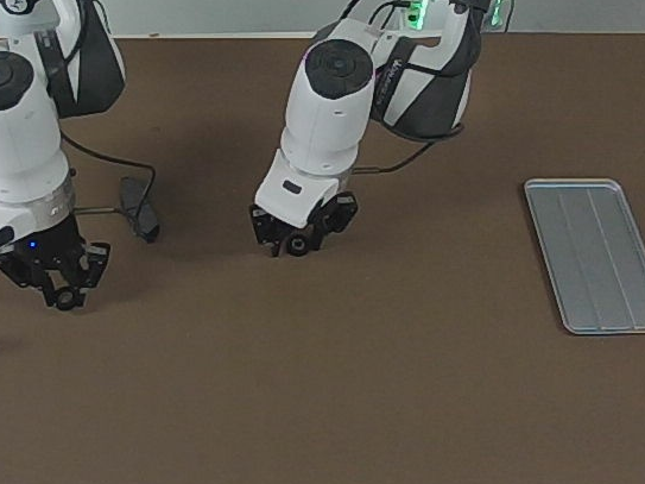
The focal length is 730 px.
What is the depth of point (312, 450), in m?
0.84
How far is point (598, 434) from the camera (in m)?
0.86
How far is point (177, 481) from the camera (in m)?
0.82
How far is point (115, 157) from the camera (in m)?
1.09
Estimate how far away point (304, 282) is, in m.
0.97
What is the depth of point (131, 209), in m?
1.02
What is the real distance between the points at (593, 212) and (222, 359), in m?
0.57
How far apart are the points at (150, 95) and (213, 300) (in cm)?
37.8
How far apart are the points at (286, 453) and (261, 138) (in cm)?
46.2
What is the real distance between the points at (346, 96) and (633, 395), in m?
0.54
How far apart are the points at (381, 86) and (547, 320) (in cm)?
40.5
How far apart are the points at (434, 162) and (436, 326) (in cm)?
26.6
